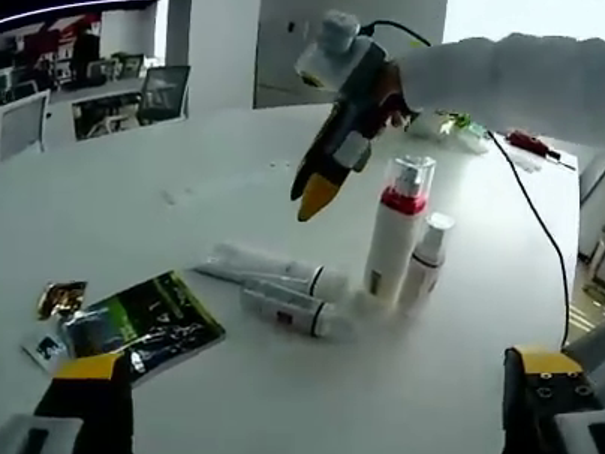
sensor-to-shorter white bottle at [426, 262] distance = 28.1 centimetres.
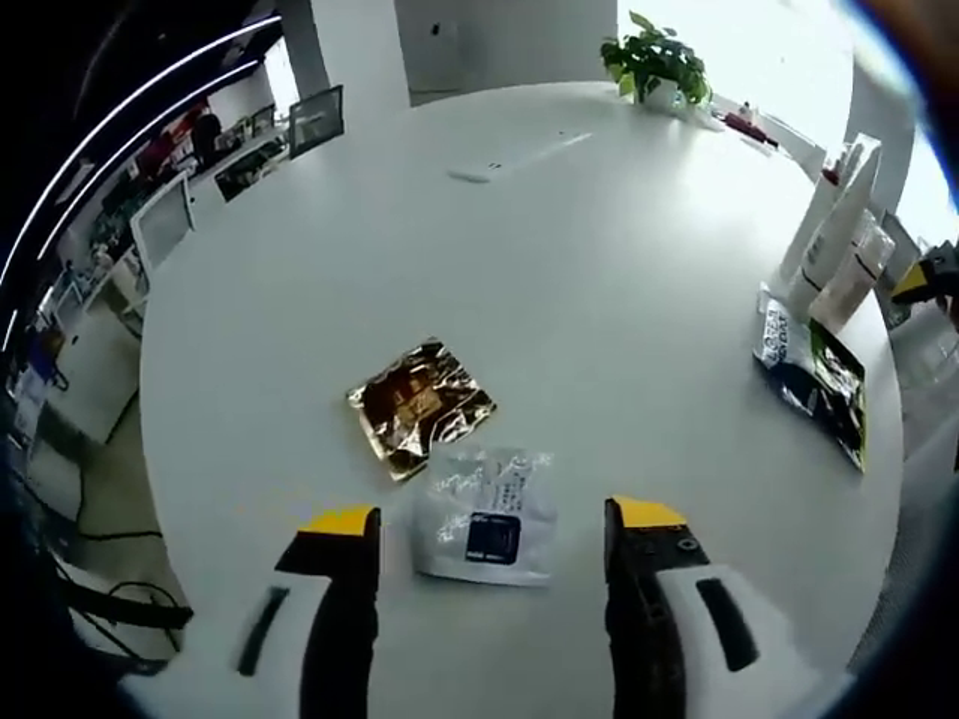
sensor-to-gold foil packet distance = 16.2 centimetres.
